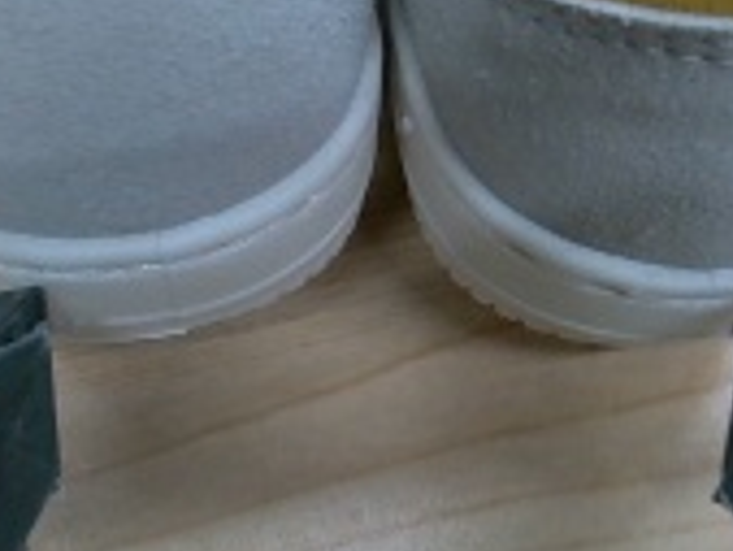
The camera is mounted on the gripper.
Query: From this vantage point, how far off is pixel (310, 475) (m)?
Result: 0.121 m.
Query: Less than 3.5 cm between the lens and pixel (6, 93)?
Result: No.
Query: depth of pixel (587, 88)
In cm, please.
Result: 7.6 cm.
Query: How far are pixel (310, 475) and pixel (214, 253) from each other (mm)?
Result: 44 mm.
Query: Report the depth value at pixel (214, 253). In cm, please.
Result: 8.7 cm.
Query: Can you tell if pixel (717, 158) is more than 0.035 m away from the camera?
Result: Yes.
